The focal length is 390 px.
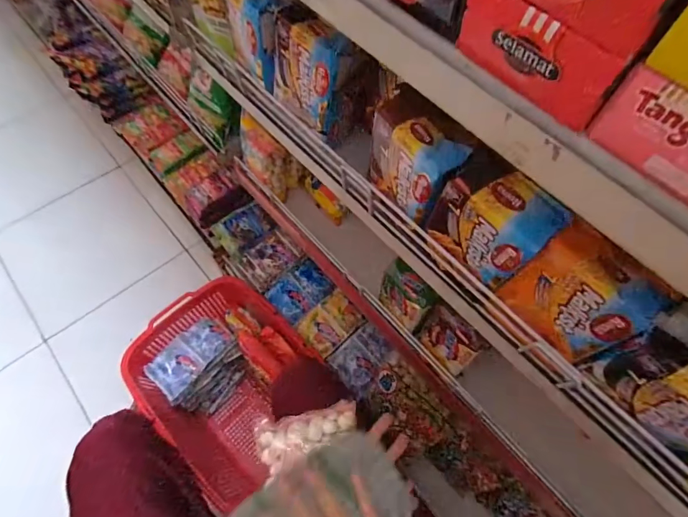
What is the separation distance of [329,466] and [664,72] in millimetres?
373

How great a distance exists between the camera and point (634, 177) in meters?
0.176

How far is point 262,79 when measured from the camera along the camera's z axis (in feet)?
1.397

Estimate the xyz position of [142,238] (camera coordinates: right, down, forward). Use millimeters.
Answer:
(-699, -68, 1351)

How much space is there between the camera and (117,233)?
4.314 ft

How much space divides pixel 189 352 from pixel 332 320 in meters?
0.309

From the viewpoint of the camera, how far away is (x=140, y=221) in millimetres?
1330

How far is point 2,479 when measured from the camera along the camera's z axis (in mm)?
836

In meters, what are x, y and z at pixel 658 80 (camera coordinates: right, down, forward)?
(0.120, -0.068, 0.149)

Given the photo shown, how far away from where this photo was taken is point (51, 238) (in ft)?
3.872

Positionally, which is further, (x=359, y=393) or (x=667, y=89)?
(x=359, y=393)

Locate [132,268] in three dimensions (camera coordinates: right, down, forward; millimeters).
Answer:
(-734, 33, 1355)

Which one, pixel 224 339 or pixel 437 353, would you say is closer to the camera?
pixel 437 353

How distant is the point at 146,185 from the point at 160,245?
0.714 feet

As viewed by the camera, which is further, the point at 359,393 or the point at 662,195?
the point at 359,393

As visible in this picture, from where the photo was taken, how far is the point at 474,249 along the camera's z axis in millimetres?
306

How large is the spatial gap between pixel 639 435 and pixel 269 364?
63.6 cm

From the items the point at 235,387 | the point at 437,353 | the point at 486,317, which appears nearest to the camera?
the point at 486,317

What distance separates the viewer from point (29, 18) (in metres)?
1.234

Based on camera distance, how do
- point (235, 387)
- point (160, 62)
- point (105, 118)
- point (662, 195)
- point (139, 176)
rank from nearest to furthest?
point (662, 195)
point (160, 62)
point (235, 387)
point (105, 118)
point (139, 176)

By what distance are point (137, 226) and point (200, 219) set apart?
56.2 centimetres

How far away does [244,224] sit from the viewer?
2.888 feet

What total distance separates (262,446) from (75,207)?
3.831 feet
